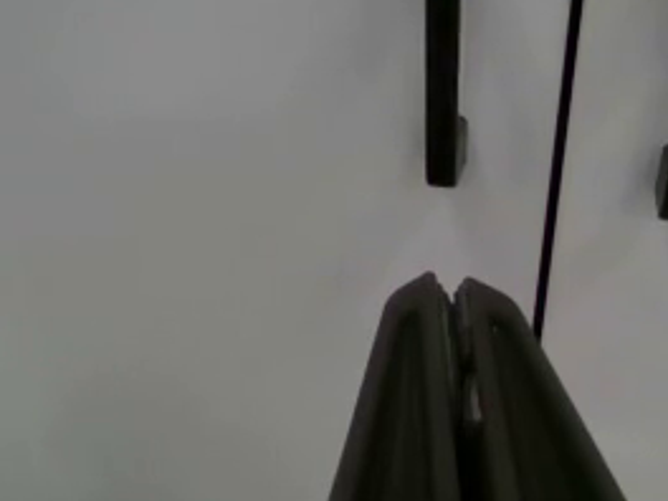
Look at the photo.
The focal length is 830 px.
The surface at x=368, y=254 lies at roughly 0.308 m from the camera.
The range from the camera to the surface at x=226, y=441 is 0.402 m.
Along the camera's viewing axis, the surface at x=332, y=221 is 0.304 m out.
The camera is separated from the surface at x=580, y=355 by 0.307 m.
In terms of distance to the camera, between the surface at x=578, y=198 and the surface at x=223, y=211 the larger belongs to the surface at x=223, y=211.
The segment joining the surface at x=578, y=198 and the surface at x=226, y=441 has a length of 0.218 m.
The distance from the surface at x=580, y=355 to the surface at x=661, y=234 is 0.062 m.
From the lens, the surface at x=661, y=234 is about 0.267 m away.
